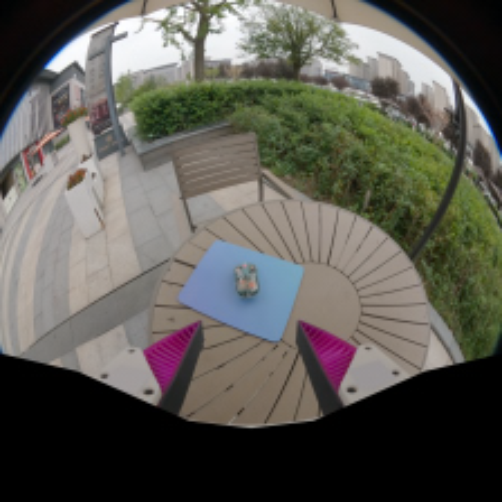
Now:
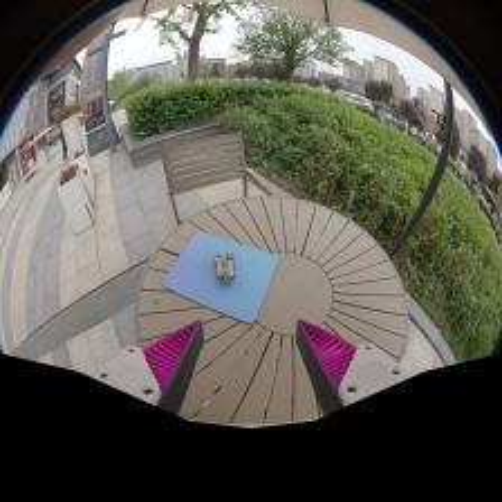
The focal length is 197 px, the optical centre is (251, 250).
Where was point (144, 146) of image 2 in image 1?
[153, 149]
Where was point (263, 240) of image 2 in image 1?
[286, 249]
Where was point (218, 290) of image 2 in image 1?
[240, 306]
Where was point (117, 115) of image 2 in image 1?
[125, 117]
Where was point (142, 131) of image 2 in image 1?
[151, 133]
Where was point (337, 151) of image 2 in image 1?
[351, 150]
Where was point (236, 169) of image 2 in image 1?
[250, 170]
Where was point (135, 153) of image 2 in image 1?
[145, 155]
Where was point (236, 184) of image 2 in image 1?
[250, 186]
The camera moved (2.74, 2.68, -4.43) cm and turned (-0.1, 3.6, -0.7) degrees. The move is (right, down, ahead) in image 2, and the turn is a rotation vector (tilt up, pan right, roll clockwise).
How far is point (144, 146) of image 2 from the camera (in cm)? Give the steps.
In image 1: (153, 149)
Lens distortion: too large to triangulate
Depth by eye ≈ 225.2 cm
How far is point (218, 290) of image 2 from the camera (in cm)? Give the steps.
In image 1: (240, 306)
Lens distortion: small
Without the rotation = (240, 306) rotated by (0.1, -3.6, 0.7) degrees = (227, 306)
Shift in y = 306 - 290 = 16 px
Pixels from centre = 306 - 250 = 56 px
Depth = (focal length * move down - pixels from centre * move ahead) / shift = (197 * 2.68 - 56 * (-4.43)) / 16 = (527.96 - (-248.08)) / 16 = 776.04 / 16 = 48.5 cm
